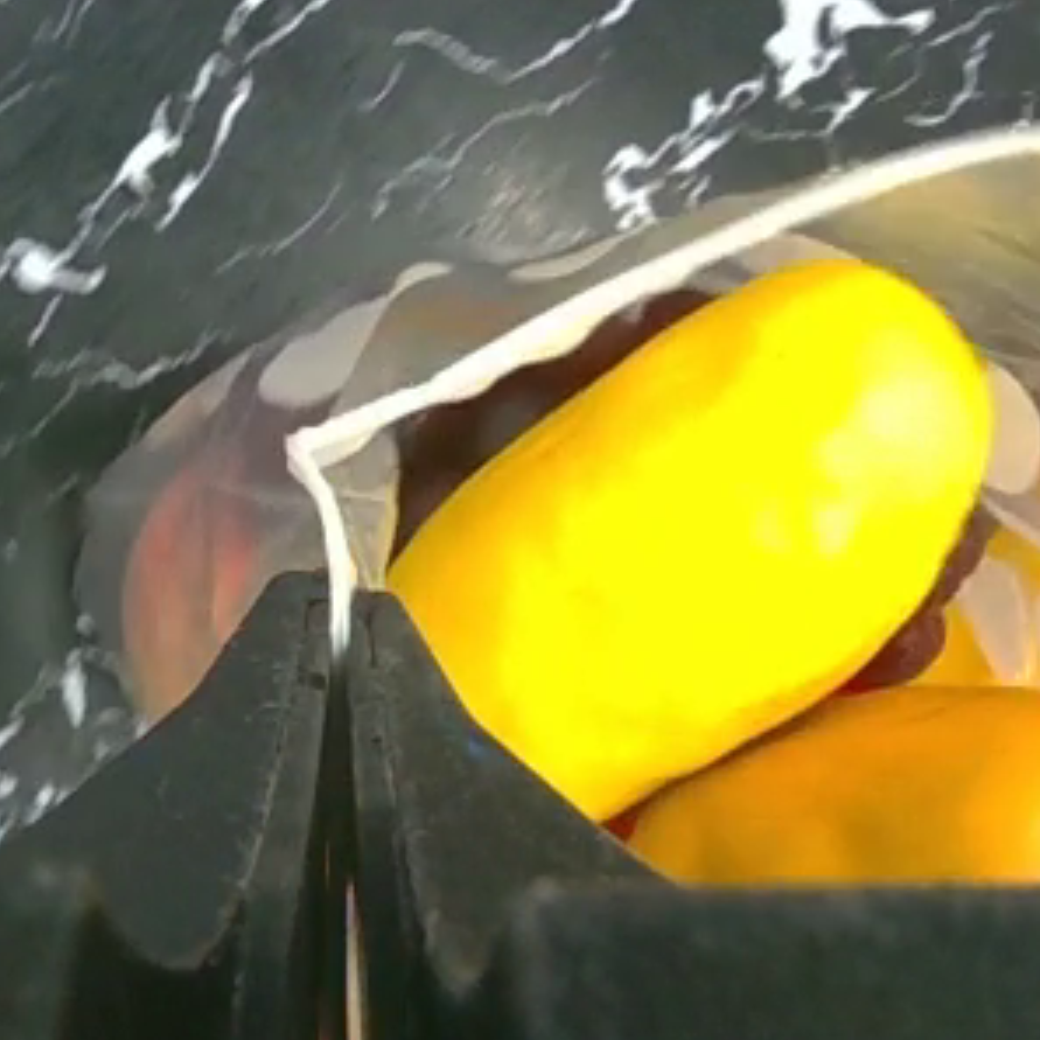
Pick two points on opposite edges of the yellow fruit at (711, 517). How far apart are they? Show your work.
Real size ≈ 5.6 cm
Endpoints: (607, 376), (836, 685)
Apparent size = √((836 − 607)² + (685 − 376)²) = 385 px
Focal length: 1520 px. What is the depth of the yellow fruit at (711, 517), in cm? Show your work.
Depth = focal length × real size ÷ apparent size = 1520 × 5.6 ÷ 385 = 22.1 cm
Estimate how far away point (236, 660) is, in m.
0.121
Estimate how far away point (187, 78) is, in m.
0.379
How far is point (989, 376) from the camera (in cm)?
23.1
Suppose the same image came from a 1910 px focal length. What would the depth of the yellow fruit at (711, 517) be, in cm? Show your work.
Depth = focal length × real size ÷ apparent size = 1910 × 5.6 ÷ 385 = 27.8 cm
